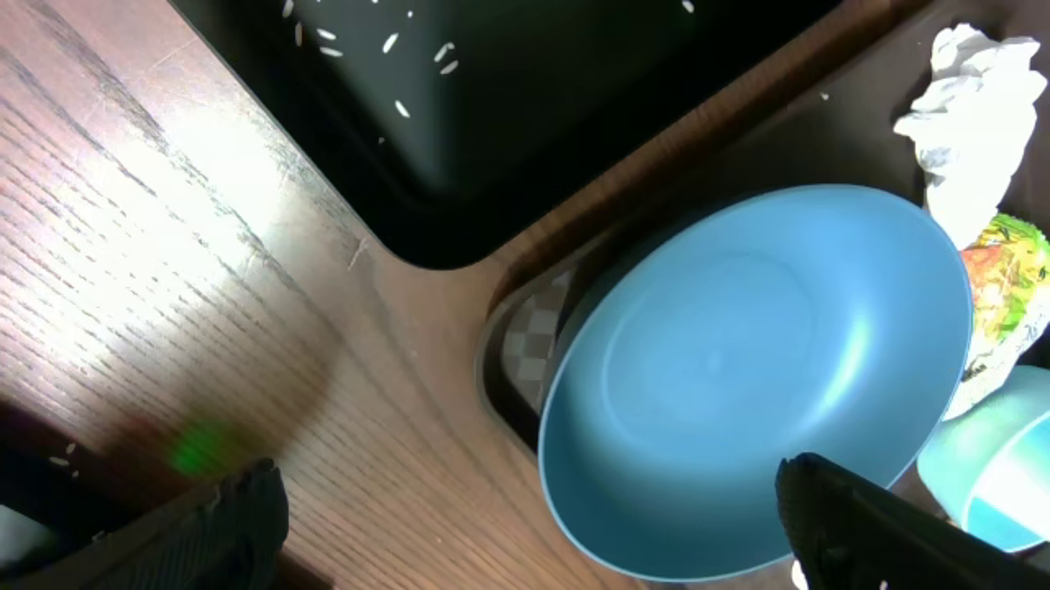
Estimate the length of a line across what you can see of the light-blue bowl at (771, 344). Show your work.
Physical size ≈ 19.7 cm
Opposite edges: (555, 515), (952, 244)
Apparent size = √((952 - 555)² + (515 - 244)²) = 481 px
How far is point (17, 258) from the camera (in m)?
0.187
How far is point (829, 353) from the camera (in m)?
0.277
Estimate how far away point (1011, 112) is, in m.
0.225
